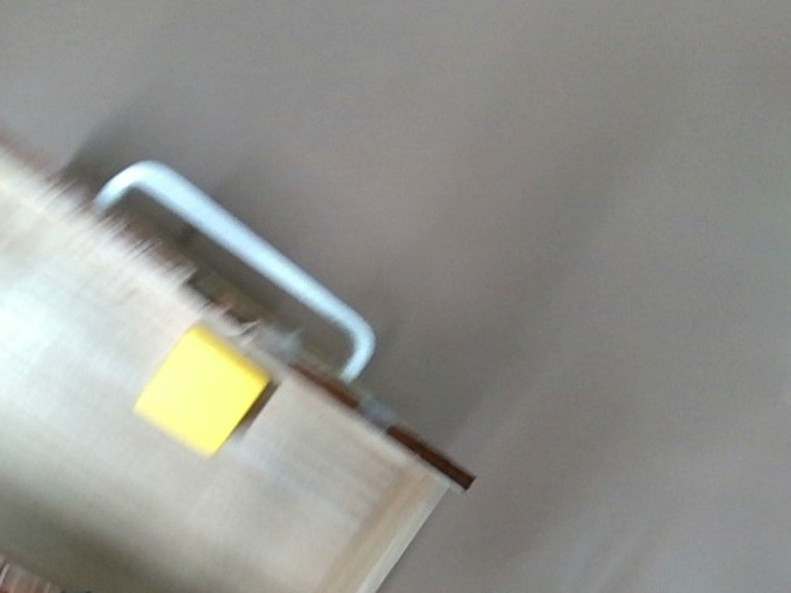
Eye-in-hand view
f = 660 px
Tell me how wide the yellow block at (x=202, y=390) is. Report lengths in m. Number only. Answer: 0.049
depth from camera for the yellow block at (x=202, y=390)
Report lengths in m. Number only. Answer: 0.351
